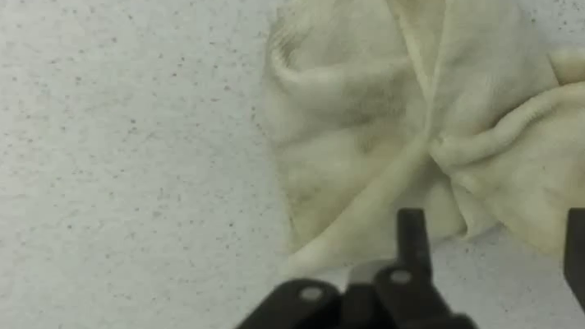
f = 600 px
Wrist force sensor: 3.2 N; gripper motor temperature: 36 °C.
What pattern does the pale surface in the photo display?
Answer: Small dark speckles
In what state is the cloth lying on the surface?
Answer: The cloth is crumpled, with several creases and folds.
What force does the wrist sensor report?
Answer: 3.2 N
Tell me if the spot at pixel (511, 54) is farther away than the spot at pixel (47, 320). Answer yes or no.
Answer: No
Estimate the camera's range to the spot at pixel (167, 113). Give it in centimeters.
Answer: 30.3 cm
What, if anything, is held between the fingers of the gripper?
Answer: Nothing visible
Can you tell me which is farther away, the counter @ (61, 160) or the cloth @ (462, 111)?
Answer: The counter
